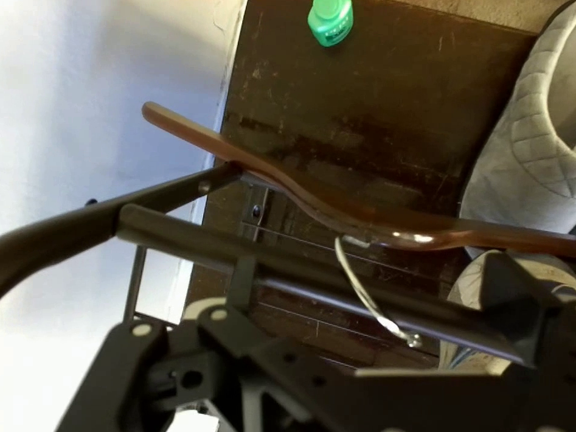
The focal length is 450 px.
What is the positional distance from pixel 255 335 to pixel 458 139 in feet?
1.301

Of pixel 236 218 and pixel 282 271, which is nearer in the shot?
pixel 282 271

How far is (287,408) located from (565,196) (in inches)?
14.20

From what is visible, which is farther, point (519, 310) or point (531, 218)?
point (531, 218)

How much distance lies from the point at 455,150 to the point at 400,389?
1.297 feet

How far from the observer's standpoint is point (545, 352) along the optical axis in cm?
9.4

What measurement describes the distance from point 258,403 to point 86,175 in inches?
26.79

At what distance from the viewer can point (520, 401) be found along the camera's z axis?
0.283ft

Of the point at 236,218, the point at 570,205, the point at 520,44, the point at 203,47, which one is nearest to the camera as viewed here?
the point at 570,205

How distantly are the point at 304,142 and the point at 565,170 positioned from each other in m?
0.238

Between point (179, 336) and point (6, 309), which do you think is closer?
point (179, 336)

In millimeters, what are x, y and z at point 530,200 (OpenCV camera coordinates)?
(204, -13, 375)

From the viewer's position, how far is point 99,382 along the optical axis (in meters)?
0.089

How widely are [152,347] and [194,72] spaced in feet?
3.144

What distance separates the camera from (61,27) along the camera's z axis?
0.550 m

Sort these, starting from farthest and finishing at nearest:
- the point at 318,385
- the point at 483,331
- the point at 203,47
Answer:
the point at 203,47
the point at 483,331
the point at 318,385

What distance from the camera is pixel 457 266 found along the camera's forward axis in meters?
0.490

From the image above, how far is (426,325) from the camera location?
157 mm

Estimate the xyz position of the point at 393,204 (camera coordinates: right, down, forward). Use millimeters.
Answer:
(111, -12, 467)

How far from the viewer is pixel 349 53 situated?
1.448 feet

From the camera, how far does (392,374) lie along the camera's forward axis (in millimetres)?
97

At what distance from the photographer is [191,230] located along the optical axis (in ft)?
0.540

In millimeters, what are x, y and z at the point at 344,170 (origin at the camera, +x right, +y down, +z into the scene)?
(60, -48, 469)
